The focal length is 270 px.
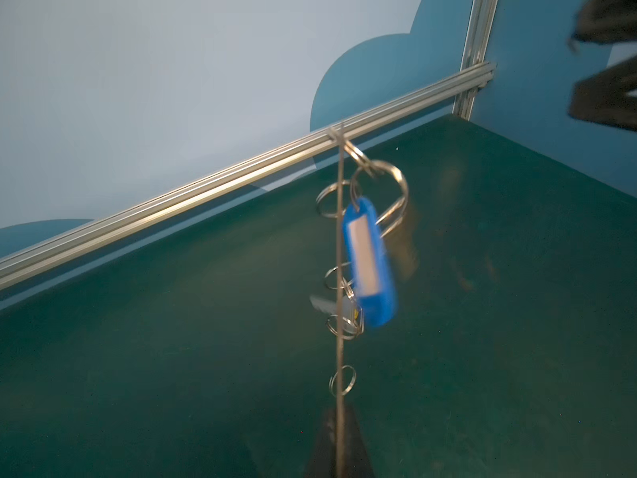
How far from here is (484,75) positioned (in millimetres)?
601

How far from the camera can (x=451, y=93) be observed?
0.592m

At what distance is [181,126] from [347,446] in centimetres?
51.1

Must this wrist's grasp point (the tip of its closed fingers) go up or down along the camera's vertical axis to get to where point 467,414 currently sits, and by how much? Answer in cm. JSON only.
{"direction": "down", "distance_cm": 11.4}

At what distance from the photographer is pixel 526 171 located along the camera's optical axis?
49.9cm

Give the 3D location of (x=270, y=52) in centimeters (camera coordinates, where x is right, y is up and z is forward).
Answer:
(-7.5, 27.6, 46.6)

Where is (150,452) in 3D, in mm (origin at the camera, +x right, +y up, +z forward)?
(-187, -223, 290)

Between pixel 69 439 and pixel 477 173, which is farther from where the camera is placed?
pixel 477 173

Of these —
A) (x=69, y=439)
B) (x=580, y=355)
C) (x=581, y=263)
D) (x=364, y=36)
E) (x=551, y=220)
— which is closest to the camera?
(x=580, y=355)

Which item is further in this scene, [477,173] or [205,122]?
[477,173]

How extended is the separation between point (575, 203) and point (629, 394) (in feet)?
0.969

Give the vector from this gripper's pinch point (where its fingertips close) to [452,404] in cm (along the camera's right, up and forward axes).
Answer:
(14.2, -10.8, 18.0)

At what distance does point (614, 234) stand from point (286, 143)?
54.1 cm

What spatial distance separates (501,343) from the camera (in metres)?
0.300

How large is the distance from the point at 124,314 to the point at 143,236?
0.149 metres

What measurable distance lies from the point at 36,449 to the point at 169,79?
0.478 metres

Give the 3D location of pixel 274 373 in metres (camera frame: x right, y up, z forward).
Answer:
(-0.054, -0.158, 0.324)

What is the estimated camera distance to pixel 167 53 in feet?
1.366

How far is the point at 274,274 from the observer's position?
1.408ft

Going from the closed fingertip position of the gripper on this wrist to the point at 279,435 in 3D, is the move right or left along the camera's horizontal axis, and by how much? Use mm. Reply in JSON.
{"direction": "left", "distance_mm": 48}

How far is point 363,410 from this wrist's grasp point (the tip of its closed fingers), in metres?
0.230

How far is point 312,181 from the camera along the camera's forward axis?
1.908 feet

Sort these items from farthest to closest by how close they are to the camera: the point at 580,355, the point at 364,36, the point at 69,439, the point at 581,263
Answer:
the point at 364,36, the point at 581,263, the point at 69,439, the point at 580,355

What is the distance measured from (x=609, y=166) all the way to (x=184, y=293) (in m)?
0.752

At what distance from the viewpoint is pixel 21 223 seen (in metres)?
0.442

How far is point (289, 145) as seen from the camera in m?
0.510

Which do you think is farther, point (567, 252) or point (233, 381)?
point (567, 252)
